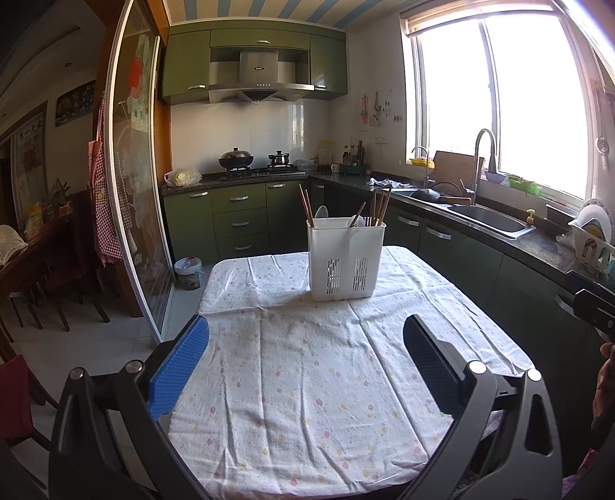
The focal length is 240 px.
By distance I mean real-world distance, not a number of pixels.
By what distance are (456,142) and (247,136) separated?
1.92 metres

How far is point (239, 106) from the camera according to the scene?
2.02 m

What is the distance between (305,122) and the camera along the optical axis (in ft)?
7.68

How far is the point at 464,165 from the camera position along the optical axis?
1117mm

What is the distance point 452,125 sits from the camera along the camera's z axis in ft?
4.04

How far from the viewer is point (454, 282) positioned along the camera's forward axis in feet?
2.58

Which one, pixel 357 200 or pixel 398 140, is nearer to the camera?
pixel 357 200

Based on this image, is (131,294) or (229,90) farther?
(229,90)

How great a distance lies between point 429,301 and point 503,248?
0.40 meters

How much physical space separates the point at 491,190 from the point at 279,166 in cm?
179.0

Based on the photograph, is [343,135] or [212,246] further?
[343,135]

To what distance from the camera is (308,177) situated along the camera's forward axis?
2.01 m

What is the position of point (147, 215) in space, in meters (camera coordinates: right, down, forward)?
(-1.060, -0.244, 1.323)

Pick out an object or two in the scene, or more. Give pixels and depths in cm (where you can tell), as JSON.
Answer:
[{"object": "white spoon", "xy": [321, 214]}, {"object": "tablecloth", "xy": [300, 377], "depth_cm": 30.4}, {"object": "dish rack", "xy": [590, 242]}]

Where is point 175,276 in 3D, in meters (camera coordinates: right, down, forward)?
(-1.139, 0.215, 1.851)

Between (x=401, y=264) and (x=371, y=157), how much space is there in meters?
1.69

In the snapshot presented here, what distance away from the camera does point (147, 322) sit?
3.450ft

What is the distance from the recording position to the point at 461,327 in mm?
369
